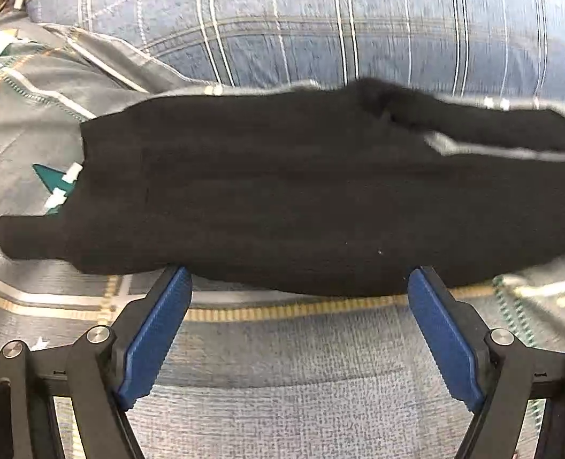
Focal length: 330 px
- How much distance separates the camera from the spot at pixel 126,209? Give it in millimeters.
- The camera is 205 mm from the spot at pixel 126,209.
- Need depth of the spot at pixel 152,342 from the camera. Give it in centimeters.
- 8.4 cm, roughly.
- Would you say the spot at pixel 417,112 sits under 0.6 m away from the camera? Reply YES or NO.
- YES
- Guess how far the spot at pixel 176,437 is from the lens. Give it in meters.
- The camera is 0.128 m from the spot at pixel 176,437.
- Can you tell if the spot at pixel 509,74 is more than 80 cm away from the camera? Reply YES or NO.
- NO
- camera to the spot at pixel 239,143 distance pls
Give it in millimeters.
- Roughly 241 mm from the viewpoint.
